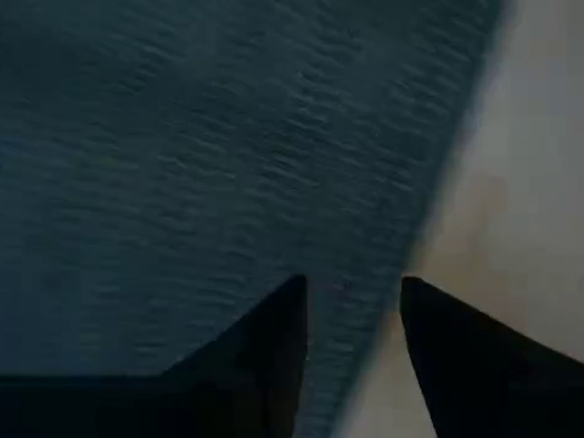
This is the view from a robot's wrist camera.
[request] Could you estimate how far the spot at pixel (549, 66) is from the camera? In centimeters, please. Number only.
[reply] 14
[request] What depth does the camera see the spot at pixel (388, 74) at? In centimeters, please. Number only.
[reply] 14
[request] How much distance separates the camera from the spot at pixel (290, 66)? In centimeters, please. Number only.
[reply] 15
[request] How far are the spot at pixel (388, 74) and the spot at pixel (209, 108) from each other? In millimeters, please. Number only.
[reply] 67
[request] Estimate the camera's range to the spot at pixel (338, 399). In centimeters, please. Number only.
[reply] 15
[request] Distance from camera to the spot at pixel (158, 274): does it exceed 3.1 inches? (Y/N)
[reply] Y.
